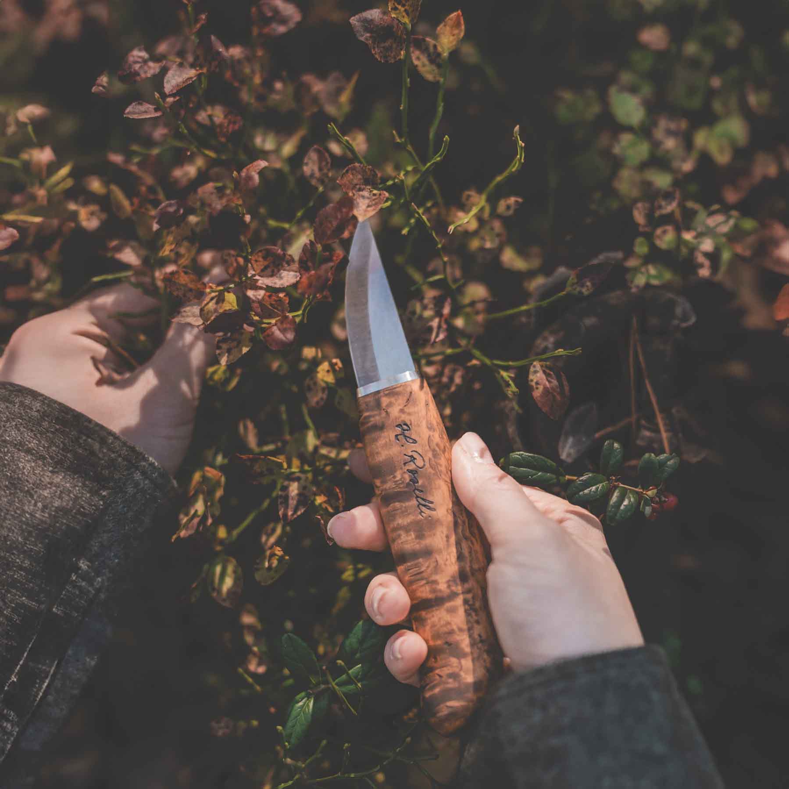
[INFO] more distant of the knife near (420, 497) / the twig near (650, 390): twig
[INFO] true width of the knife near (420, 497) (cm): 2.6
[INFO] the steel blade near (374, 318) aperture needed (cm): 2.0
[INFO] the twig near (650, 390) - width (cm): 0.2
